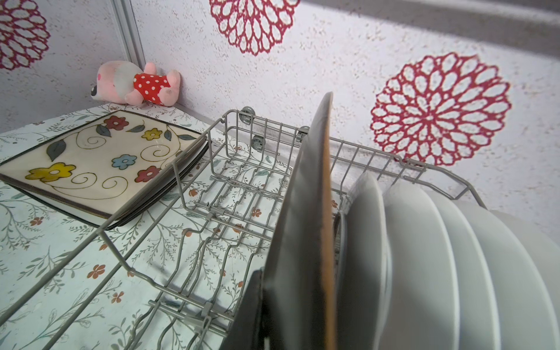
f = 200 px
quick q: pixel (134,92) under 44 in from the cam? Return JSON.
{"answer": true}

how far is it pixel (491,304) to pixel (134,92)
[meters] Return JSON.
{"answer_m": 0.655}

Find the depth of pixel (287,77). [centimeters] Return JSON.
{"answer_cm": 39.5}

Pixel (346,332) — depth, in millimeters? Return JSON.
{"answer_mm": 101}

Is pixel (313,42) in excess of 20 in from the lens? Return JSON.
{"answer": false}

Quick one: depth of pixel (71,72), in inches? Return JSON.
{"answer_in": 19.3}

